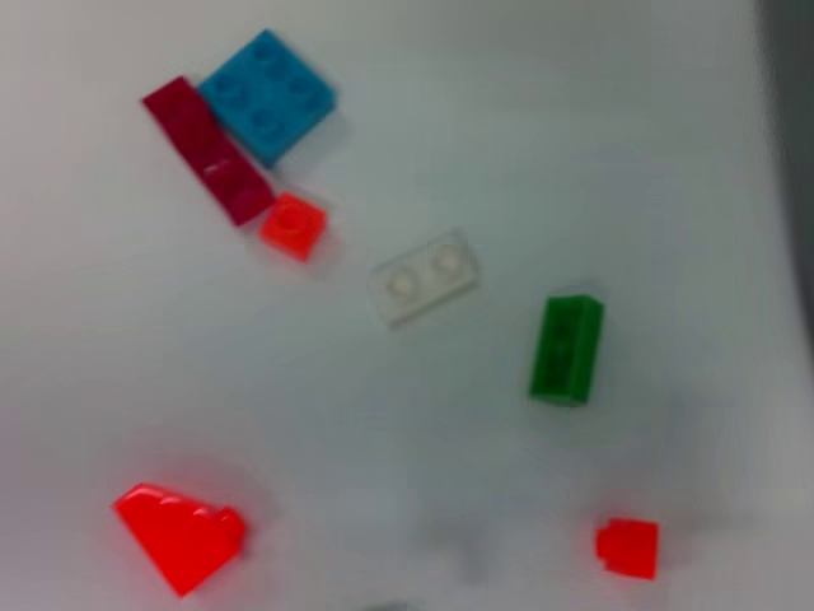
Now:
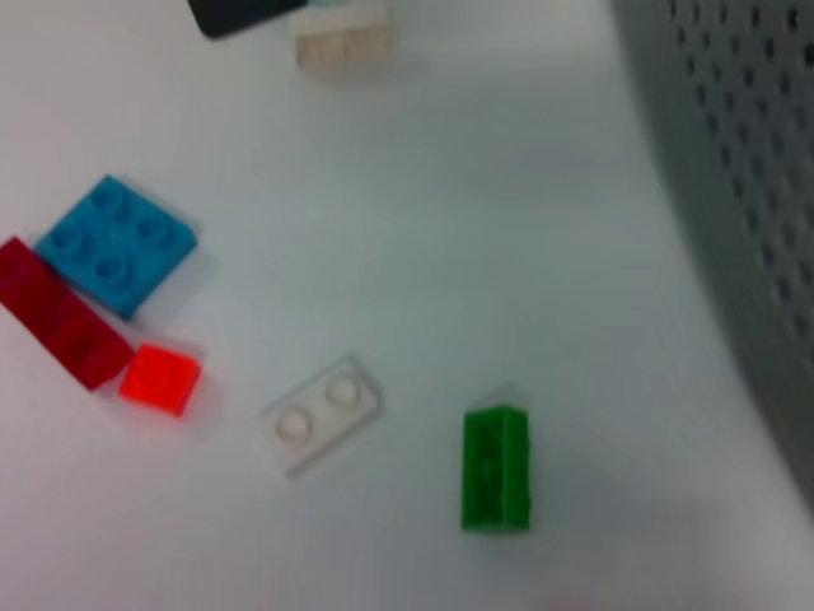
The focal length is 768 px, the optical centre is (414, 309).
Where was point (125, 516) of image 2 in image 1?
[254, 333]
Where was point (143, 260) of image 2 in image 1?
[290, 116]
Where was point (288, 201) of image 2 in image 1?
[419, 80]
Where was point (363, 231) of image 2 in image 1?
[483, 118]
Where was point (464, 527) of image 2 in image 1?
[533, 394]
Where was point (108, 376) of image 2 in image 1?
[252, 215]
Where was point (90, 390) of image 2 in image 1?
[237, 225]
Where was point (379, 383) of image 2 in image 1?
[478, 260]
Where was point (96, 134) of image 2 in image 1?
out of view
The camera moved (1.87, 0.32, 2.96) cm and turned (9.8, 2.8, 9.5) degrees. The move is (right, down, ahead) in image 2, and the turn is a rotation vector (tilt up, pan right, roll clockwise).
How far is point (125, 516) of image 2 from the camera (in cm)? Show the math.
Same point in image 1: (254, 333)
Lens distortion: small
Corrected for the turn = (254, 333) rotated by (-9.8, -2.8, -9.5) degrees = (228, 497)
Shift in x = 228 - 125 = 103 px
Pixels from centre = 228 - 414 = -186 px
Depth = (focal length * move right - pixels from centre * move ahead) / shift = (768 * 1.87 - (-186) * 2.96) / 103 = (1436.16 - (-550.56)) / 103 = 1986.72 / 103 = 19.3 cm
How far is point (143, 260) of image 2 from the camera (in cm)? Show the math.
Same point in image 1: (290, 116)
Lens distortion: small
Corrected for the turn = (290, 116) rotated by (-9.8, -2.8, -9.5) degrees = (236, 275)
Shift in x = 236 - 143 = 93 px
Pixels from centre = 236 - 414 = -178 px
Depth = (focal length * move right - pixels from centre * move ahead) / shift = (768 * 1.87 - (-178) * 2.96) / 93 = (1436.16 - (-526.88)) / 93 = 1963.04 / 93 = 21.1 cm
